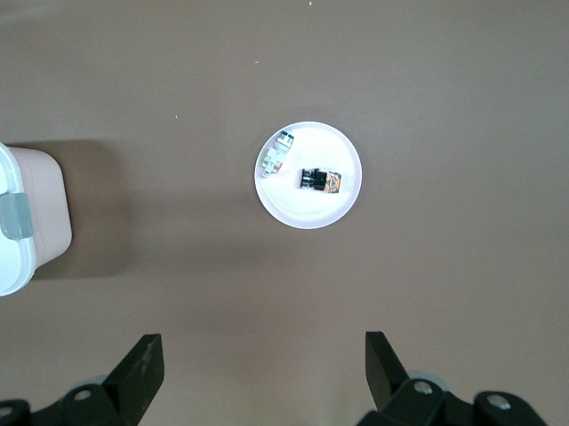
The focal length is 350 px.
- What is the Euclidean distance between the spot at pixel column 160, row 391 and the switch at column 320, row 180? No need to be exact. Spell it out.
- fifty-three centimetres
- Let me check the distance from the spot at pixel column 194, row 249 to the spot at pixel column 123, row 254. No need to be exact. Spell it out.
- fourteen centimetres
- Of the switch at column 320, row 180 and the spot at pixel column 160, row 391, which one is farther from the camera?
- the spot at pixel column 160, row 391
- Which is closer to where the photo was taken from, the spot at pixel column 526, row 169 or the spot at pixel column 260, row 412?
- the spot at pixel column 526, row 169
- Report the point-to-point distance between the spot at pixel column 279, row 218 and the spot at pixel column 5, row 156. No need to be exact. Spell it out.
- forty-one centimetres
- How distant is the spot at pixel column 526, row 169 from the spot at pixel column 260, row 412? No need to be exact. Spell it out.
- sixty-eight centimetres
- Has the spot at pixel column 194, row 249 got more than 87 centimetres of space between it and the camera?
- no
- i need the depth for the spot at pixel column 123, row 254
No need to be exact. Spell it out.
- sixty-five centimetres
